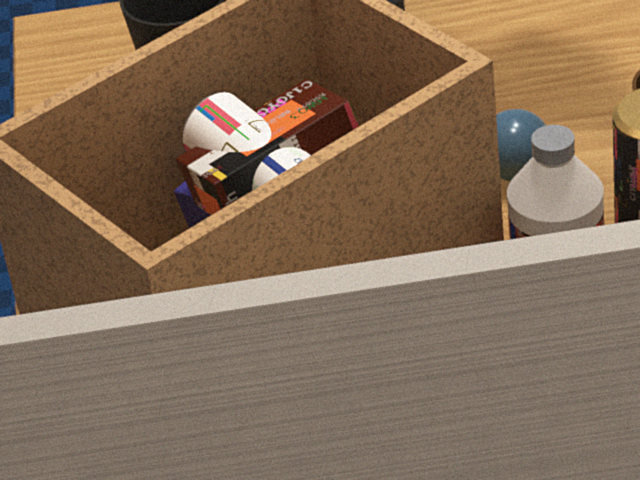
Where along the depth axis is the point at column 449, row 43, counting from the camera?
1.51 m
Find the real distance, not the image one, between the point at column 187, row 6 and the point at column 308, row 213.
0.47 m
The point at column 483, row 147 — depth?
1.53 m
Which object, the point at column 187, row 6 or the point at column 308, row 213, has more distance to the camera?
The point at column 187, row 6
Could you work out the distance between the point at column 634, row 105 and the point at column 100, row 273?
0.43 m
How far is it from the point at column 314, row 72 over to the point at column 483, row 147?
0.19 m
